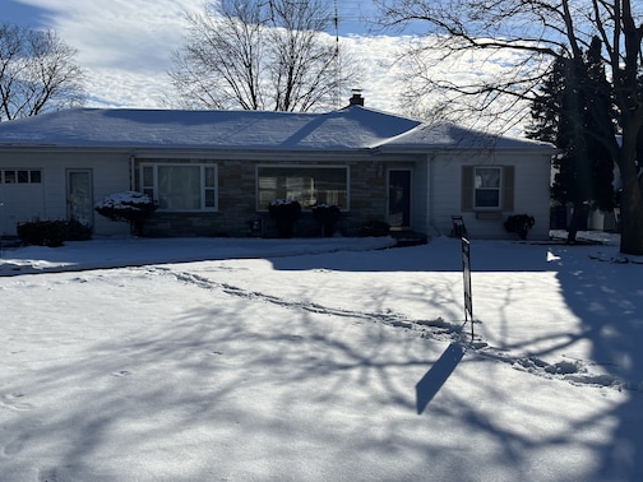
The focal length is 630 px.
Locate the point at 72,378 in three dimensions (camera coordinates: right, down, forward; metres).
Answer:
(-1.82, 1.00, 4.54)

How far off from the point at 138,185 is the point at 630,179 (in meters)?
12.7

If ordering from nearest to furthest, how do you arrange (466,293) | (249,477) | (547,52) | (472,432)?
(249,477)
(472,432)
(466,293)
(547,52)

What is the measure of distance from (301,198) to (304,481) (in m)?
15.7

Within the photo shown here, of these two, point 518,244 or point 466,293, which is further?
point 518,244

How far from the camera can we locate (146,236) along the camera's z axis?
17.7m

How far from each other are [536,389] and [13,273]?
944 cm

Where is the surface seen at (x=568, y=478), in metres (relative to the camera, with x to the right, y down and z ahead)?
(1.24, 1.19, 3.12)

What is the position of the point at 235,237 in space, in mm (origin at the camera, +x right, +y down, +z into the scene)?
(-2460, -91, 17861)

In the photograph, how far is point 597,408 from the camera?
13.5 feet

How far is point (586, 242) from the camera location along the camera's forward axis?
1817 centimetres

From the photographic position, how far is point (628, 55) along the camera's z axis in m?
13.7

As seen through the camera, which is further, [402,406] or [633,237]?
[633,237]

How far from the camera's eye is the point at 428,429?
3.73 meters

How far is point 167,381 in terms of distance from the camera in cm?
449

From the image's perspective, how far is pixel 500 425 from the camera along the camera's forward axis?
381 centimetres

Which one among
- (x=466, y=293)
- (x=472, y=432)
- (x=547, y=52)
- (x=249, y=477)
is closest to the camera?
(x=249, y=477)

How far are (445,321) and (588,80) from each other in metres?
9.54

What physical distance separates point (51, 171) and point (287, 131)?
6972mm

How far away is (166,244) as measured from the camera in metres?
15.7

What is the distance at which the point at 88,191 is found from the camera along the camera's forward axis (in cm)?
1780

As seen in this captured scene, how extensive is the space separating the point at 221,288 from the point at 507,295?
13.4 feet
